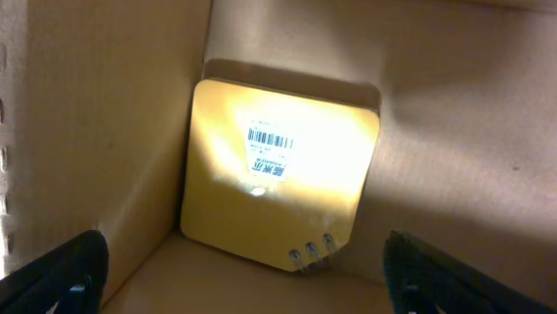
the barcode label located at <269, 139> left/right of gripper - right
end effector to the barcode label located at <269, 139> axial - 5.0 centimetres
